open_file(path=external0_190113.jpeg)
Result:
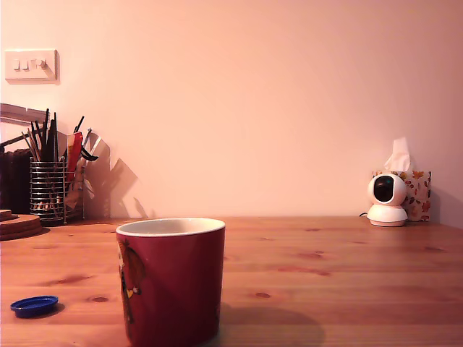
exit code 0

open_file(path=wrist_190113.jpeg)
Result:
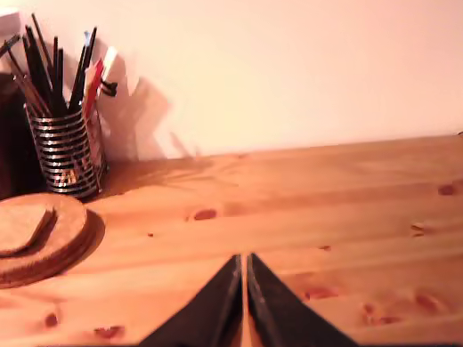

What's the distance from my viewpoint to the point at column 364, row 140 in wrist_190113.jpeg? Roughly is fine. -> Roughly 862 millimeters
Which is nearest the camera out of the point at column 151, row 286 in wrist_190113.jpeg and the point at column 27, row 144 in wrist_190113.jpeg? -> The point at column 151, row 286 in wrist_190113.jpeg
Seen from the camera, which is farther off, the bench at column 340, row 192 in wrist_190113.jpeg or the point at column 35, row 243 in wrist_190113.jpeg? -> The bench at column 340, row 192 in wrist_190113.jpeg
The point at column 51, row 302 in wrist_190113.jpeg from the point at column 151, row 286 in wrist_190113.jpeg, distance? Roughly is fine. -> Roughly 118 millimeters
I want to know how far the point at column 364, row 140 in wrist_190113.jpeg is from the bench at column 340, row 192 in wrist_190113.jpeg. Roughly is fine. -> Roughly 231 millimeters
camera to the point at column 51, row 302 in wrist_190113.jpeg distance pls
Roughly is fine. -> Roughly 476 millimeters
